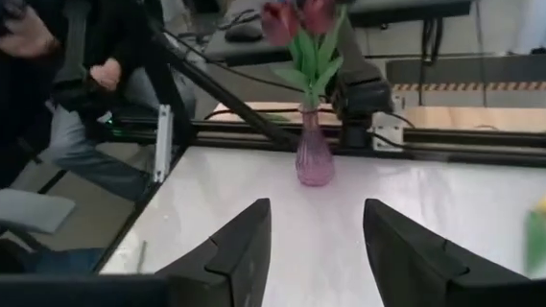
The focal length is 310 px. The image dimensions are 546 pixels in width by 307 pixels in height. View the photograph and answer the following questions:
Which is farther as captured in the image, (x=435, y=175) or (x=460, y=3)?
(x=460, y=3)

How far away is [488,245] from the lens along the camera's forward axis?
0.405 metres

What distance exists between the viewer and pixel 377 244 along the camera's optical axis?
0.089 meters

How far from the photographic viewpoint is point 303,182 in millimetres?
547

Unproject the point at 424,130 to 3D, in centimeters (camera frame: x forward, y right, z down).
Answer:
(58.2, 29.3, -4.3)

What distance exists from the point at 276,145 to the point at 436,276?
1.868 feet

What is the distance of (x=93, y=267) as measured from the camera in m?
0.500

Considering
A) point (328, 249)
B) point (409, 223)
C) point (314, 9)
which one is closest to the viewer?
point (409, 223)

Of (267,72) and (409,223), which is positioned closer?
(409,223)

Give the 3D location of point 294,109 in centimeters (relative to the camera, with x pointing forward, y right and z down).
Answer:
(72.4, 5.0, -10.1)

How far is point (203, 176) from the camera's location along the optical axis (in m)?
0.615

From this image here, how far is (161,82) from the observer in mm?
582

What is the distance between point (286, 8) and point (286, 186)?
32.2cm

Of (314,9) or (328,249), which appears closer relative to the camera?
(314,9)

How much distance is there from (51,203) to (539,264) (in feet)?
2.639

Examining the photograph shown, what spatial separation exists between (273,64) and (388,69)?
6.103 ft

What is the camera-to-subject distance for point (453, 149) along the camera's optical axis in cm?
54.0

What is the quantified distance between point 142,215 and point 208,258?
551mm

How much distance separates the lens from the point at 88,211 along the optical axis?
1.865m

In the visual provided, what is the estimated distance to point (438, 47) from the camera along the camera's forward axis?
119.8 cm

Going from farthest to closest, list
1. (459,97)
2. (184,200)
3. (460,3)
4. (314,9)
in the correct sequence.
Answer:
(459,97) → (460,3) → (184,200) → (314,9)

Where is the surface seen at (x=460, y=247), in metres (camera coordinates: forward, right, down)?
(0.067, 0.042, 0.021)

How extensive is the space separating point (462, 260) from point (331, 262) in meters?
0.395
